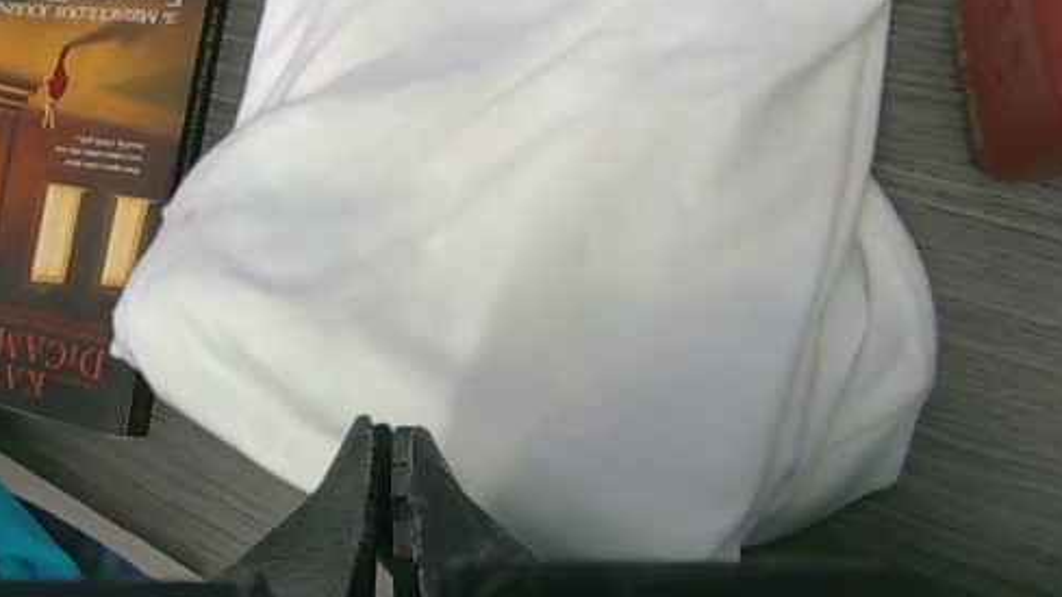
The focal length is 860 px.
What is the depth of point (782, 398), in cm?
22.8
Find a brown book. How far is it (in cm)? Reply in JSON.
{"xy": [53, 163], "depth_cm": 34.9}
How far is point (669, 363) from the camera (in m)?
0.235
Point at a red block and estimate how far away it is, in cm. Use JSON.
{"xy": [1041, 22], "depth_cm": 18.5}
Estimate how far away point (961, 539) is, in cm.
23.1
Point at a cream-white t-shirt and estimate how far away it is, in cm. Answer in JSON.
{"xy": [585, 185], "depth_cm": 25.2}
